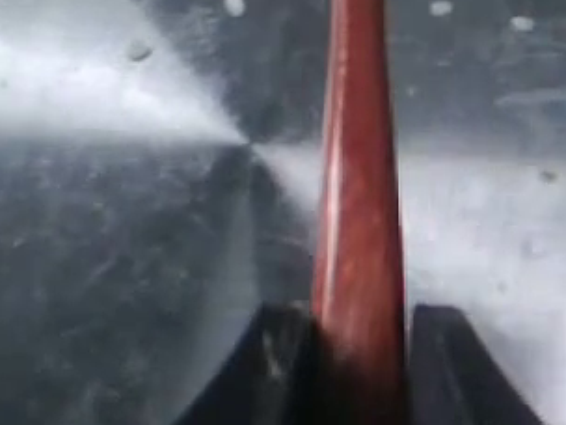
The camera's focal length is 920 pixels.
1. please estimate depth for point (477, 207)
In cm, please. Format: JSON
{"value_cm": 19.0}
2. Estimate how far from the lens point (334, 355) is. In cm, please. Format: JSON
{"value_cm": 10.7}
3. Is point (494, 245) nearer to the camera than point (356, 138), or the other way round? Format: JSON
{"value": "point (356, 138)"}
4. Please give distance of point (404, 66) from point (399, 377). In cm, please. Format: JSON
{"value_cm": 9.8}
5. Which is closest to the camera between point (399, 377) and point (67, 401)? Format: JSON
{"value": "point (399, 377)"}
